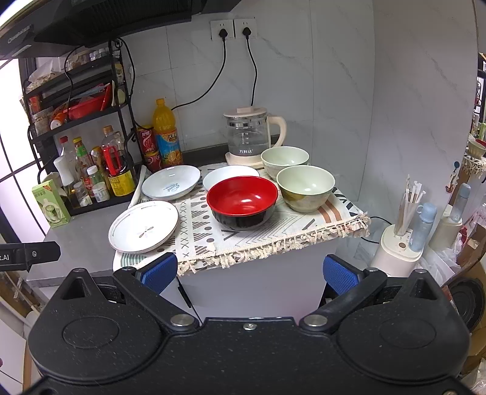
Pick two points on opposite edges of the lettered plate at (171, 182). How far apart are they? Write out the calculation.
Real size ≈ 20.1 cm
Edge pixels: (142, 193), (201, 173)
Size in pixels = sqrt((201 - 142)^2 + (193 - 173)^2) = 62 px
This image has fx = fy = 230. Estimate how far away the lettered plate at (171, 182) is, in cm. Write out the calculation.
Distance = focal length * real size / size in pixels = 230 * 20.1 / 62 = 74.6 cm
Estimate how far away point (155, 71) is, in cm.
67.0
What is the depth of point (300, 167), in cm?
62.1
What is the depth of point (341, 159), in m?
1.136
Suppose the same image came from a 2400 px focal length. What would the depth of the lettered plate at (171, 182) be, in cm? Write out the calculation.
Distance = focal length * real size / size in pixels = 2400 * 20.1 / 62 = 778.1 cm
